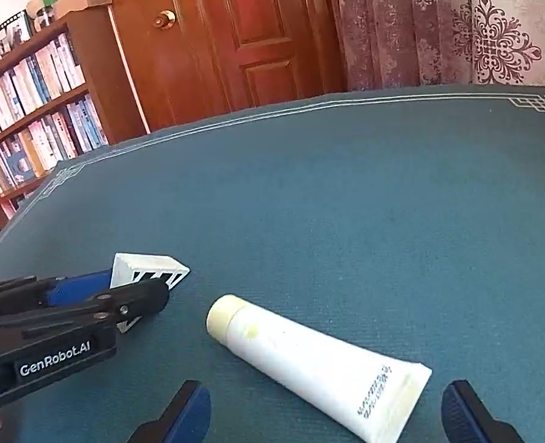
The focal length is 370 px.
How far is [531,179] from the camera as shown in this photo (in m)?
0.225

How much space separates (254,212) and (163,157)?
202mm

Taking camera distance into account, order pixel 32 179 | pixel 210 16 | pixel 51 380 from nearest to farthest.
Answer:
pixel 51 380 → pixel 210 16 → pixel 32 179

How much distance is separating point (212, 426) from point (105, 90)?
4.165ft

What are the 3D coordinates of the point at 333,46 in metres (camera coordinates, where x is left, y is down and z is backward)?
(-0.184, -0.597, -1.150)

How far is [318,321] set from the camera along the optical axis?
0.573ft

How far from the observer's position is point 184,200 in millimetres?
316

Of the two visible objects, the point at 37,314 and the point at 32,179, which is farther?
the point at 32,179

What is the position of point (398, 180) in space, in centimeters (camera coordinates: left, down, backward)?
(-8.9, -3.1, -25.6)

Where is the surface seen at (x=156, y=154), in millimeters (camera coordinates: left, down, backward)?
(141, -84, -437)

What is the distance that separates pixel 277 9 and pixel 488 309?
3.977 feet

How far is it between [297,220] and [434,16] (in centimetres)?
56.7

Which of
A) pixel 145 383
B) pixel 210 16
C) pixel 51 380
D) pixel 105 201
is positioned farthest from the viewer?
pixel 210 16

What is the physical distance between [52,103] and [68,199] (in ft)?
3.230

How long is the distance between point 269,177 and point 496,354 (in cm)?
22.0

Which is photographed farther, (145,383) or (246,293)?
(246,293)

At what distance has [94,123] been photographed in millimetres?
1203

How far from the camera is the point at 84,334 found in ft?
0.425

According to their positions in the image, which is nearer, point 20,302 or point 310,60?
point 20,302

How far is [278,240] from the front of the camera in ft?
0.769

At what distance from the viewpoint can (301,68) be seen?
119.9 centimetres

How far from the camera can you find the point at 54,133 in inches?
48.42

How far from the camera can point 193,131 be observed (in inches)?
18.32
